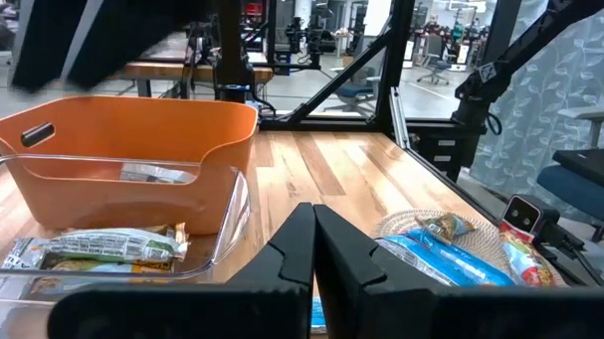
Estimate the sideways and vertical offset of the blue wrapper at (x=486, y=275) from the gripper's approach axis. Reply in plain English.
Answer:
The alignment correction needed for the blue wrapper at (x=486, y=275) in the tool frame is 17.3 cm right and 14.3 cm down.
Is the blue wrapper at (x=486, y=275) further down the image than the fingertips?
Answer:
Yes.
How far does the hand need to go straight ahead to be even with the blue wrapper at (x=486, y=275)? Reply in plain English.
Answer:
To be level with the blue wrapper at (x=486, y=275), the gripper must still advance 14.8 cm.
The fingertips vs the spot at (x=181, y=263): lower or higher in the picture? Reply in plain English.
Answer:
The fingertips are higher in the picture.
